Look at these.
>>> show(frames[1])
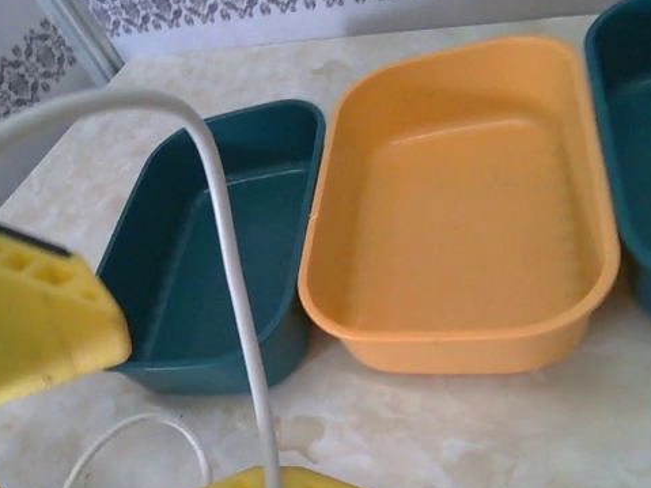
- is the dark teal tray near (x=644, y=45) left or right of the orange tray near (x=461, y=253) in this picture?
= right
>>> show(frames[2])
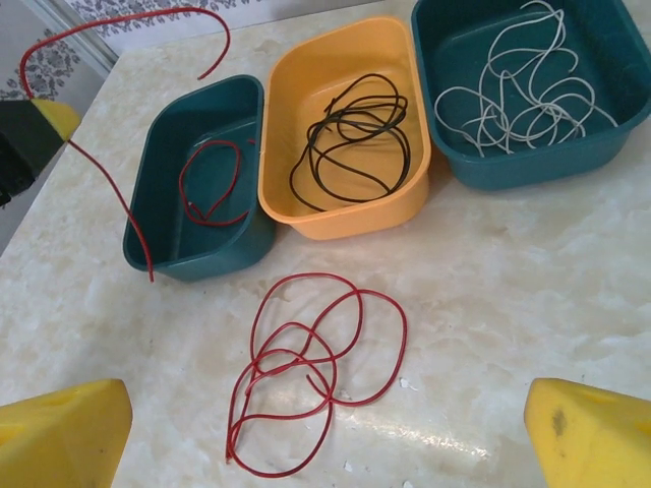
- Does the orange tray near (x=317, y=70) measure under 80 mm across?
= No.
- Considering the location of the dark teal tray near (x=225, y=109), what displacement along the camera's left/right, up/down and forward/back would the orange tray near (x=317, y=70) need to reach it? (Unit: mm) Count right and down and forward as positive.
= -121, +34, +36
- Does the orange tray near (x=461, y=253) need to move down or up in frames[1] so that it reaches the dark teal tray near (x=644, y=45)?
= up
